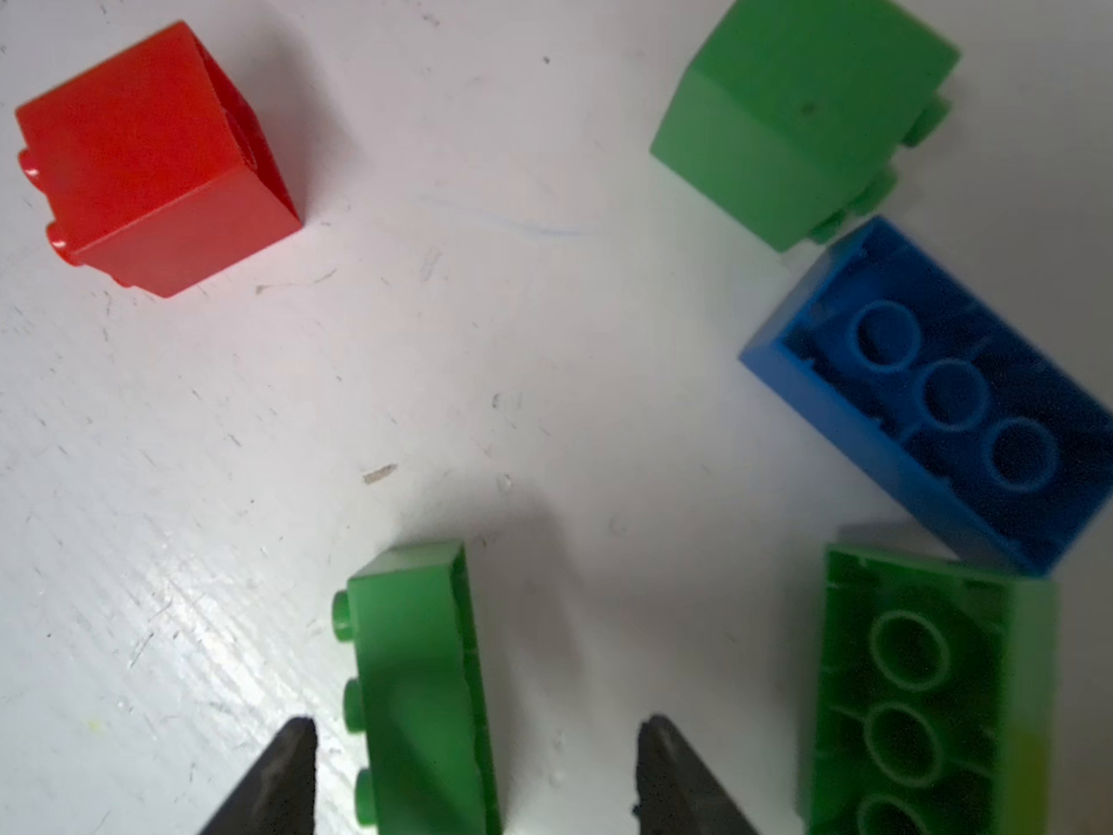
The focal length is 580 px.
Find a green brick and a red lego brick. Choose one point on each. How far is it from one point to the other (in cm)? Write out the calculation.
Green brick: pixel (813, 78), depth ≈ 10.6 cm
Red lego brick: pixel (150, 164), depth ≈ 11.3 cm
Difference in the image plane ≈ 12.5 cm
Depth difference = 11.3 − 10.6 = 0.7 cm
Distance = √(difference in the image plane² + depth difference²) = √(12.5² + 0.7²) = 12.5 cm
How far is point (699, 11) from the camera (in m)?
0.140
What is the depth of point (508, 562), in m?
0.135
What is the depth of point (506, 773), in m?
0.133
